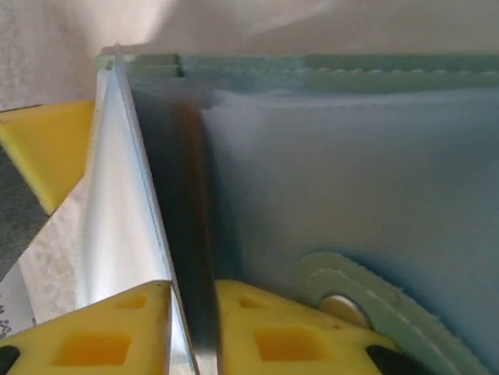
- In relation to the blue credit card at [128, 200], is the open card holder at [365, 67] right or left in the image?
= right
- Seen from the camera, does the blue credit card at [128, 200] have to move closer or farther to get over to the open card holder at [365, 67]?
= closer
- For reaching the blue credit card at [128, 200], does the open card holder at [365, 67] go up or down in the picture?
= down
